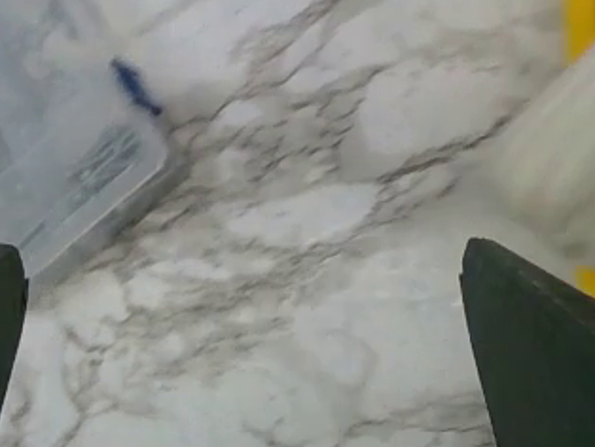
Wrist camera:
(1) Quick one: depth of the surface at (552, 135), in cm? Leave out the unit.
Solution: 20.1
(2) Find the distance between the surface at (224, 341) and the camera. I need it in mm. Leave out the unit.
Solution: 353
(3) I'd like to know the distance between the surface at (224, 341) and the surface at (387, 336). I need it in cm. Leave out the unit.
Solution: 7.8
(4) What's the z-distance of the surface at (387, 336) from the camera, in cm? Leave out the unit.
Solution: 32.4
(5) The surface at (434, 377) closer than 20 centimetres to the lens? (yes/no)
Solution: no
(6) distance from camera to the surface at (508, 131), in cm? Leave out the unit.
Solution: 21.3
